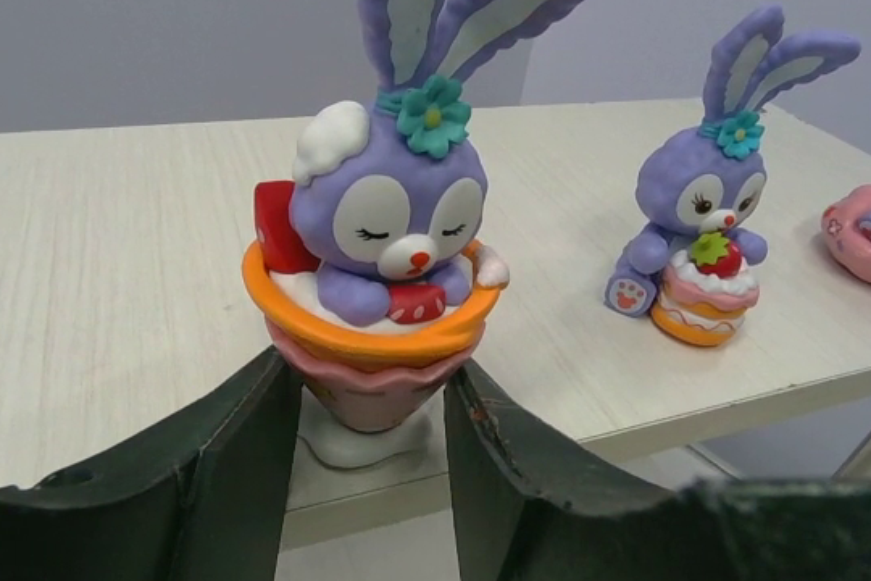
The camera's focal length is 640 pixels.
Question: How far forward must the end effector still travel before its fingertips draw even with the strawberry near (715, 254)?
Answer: 3.8 centimetres

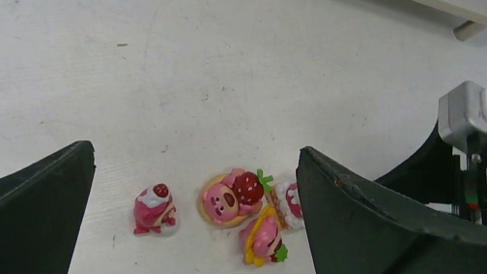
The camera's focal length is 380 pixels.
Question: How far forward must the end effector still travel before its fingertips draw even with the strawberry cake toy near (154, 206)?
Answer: 5.8 centimetres

